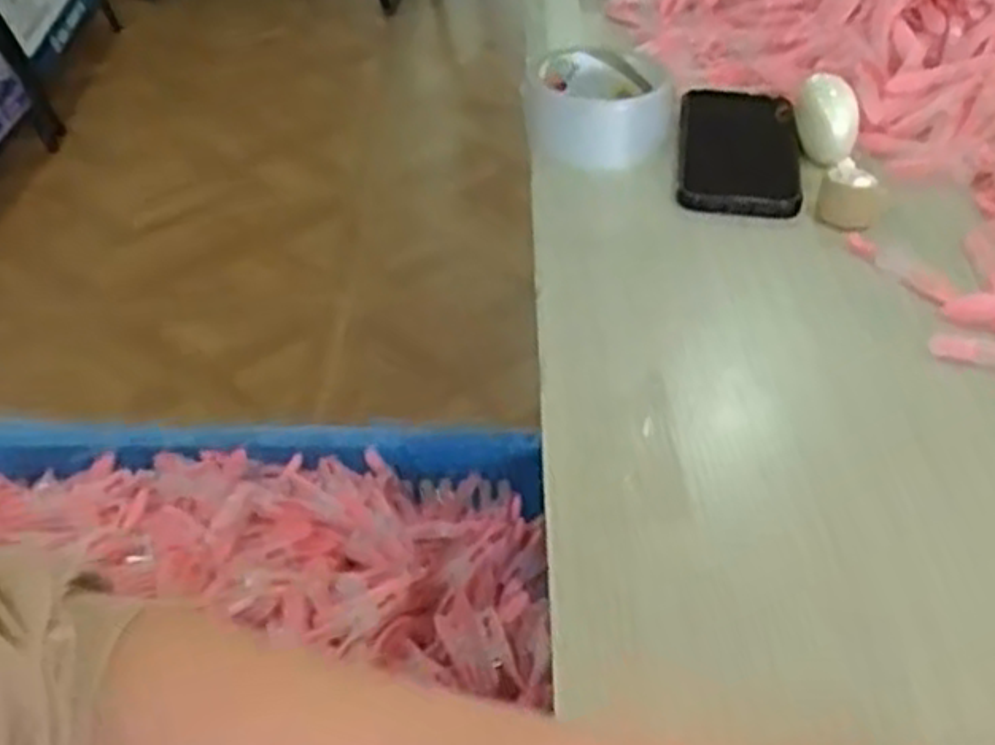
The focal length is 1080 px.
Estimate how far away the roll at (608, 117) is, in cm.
67.6
